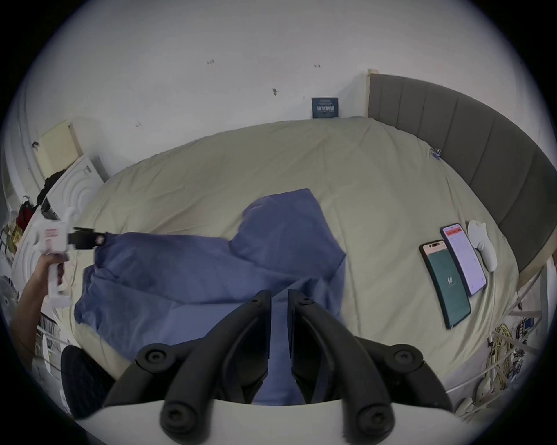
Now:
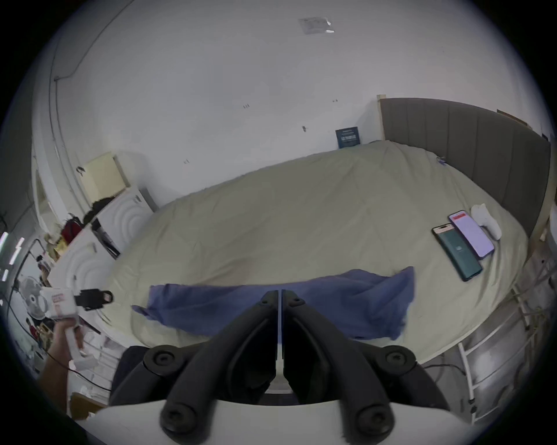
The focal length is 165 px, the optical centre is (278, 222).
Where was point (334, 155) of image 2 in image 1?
[304, 125]
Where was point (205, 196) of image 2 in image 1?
[151, 165]
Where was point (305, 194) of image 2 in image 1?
[256, 169]
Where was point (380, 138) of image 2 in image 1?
[363, 114]
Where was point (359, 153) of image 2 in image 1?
[335, 126]
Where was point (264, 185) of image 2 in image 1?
[212, 154]
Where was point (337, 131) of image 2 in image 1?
[313, 99]
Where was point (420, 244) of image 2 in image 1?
[403, 267]
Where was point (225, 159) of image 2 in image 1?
[180, 122]
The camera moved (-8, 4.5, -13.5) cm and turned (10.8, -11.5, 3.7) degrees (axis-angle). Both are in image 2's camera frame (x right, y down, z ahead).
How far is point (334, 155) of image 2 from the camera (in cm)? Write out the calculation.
Match in image 1: (304, 125)
Lens distortion: too large to triangulate
Depth by eye: about 89.7 cm
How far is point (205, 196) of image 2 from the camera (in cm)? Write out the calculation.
Match in image 1: (151, 165)
Lens distortion: too large to triangulate
Depth by eye: about 103.1 cm
